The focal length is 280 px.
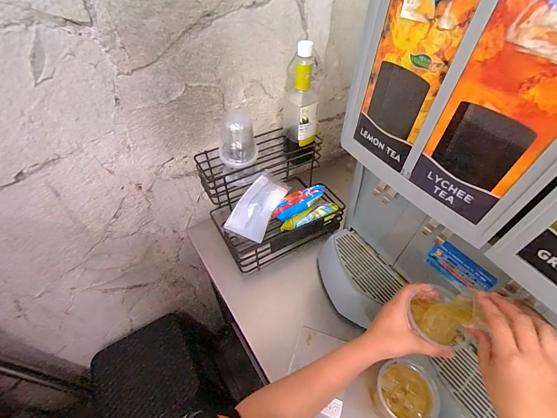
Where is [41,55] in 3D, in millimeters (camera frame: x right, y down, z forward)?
(-352, -227, 413)

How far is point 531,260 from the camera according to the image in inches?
10.91

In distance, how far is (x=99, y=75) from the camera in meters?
0.468

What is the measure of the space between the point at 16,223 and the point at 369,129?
659mm

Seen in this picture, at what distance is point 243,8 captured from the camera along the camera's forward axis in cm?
52.3

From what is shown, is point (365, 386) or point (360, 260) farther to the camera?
point (360, 260)

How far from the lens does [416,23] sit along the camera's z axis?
0.902ft

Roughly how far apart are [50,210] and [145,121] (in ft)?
0.857

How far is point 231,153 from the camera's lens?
651 millimetres

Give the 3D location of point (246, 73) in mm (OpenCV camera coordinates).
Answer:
(-68, -293, 602)

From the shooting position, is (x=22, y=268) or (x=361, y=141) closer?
(x=361, y=141)

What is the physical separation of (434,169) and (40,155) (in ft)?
2.062

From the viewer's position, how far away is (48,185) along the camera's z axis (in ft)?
1.746

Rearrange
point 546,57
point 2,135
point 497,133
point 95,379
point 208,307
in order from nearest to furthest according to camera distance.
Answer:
point 546,57, point 497,133, point 2,135, point 95,379, point 208,307

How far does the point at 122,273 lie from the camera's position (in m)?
0.759

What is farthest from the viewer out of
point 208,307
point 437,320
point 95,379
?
point 208,307

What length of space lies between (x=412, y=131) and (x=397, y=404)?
0.402 meters

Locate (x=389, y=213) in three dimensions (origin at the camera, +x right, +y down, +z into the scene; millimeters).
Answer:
(219, 9, 549)

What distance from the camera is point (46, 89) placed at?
17.56 inches

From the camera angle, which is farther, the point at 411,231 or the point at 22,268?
the point at 22,268

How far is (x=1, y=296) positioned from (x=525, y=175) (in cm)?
93.6

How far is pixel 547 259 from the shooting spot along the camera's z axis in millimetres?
265

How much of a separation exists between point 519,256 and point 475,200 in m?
0.070
